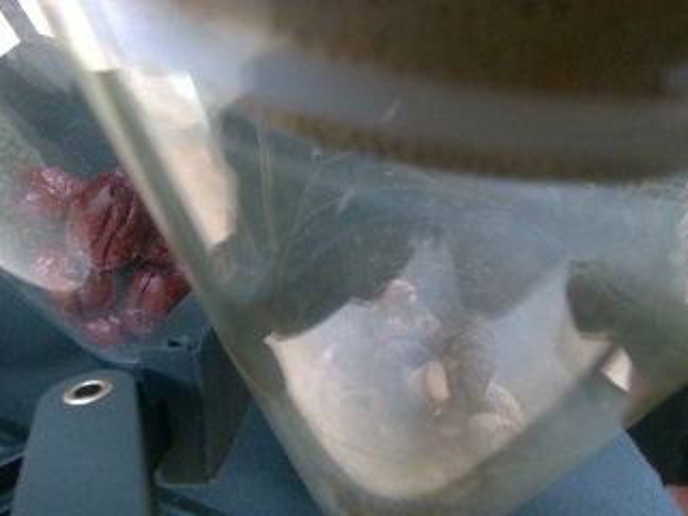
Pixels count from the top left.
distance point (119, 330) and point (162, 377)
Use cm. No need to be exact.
About 10 cm.
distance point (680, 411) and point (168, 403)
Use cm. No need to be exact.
About 8 cm.
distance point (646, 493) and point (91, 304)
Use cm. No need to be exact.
About 18 cm.
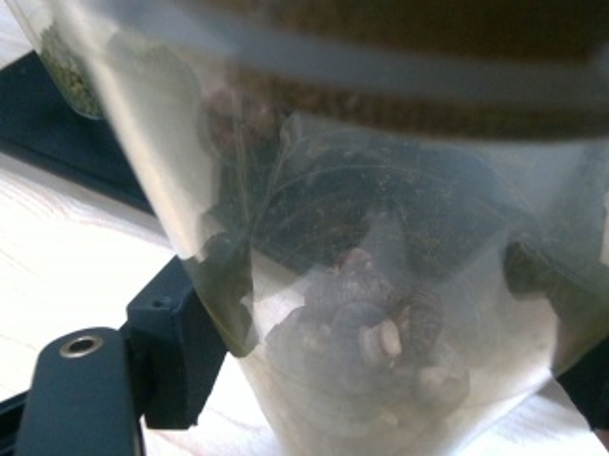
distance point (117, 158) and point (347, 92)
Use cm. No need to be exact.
About 13 cm.
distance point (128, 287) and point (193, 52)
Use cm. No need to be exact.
About 12 cm.
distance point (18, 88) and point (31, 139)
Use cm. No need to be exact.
About 6 cm.
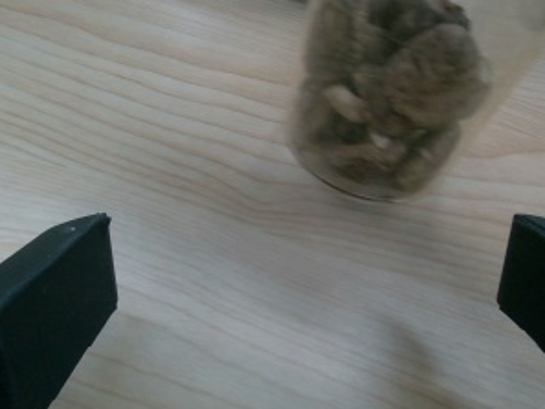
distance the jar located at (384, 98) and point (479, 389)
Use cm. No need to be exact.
About 8 cm.
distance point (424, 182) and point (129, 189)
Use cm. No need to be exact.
About 10 cm.
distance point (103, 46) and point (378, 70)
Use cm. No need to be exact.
About 12 cm.
